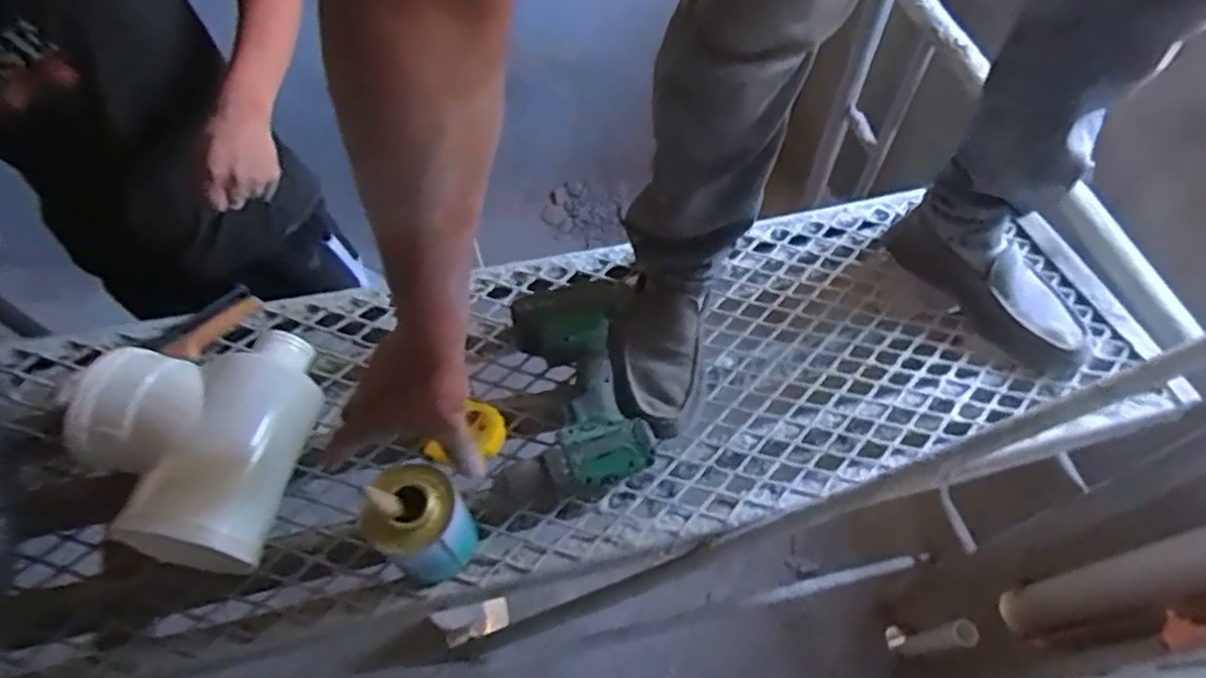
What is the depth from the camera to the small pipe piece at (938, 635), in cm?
155.7
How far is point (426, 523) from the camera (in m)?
0.579
